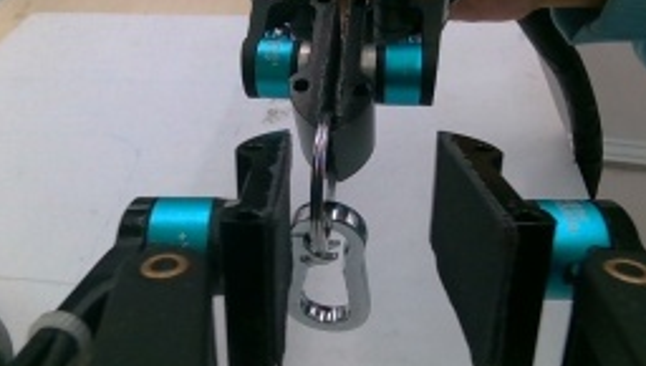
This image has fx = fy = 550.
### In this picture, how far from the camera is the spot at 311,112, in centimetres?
It's about 13.0 centimetres away.

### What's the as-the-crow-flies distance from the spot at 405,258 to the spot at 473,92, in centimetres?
I get 18.0 centimetres.

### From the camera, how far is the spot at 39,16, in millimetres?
Estimated at 550 millimetres.

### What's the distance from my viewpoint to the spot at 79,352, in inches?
2.5 inches or so.

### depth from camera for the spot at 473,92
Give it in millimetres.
About 438 millimetres.

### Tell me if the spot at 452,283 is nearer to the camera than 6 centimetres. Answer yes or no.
no

